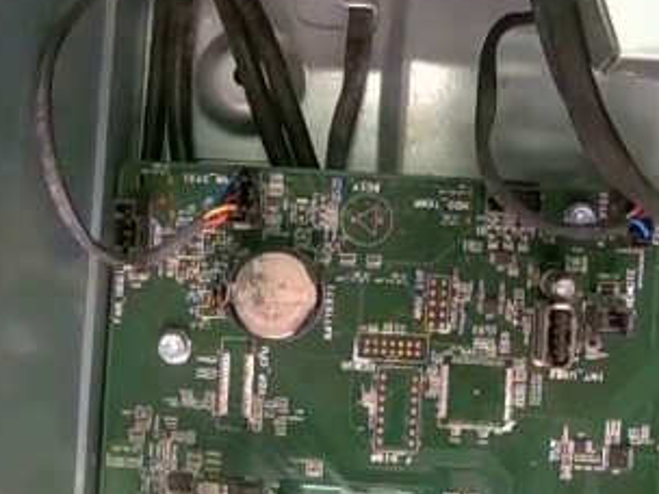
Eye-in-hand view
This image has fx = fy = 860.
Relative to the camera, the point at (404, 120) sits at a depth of 9 inches.
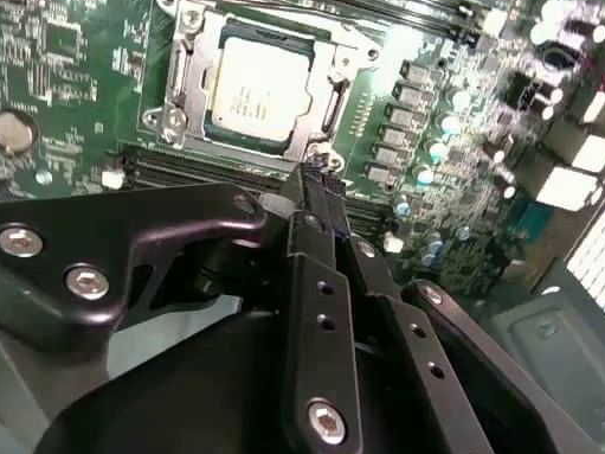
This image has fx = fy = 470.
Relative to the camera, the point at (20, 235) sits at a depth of 3 inches.
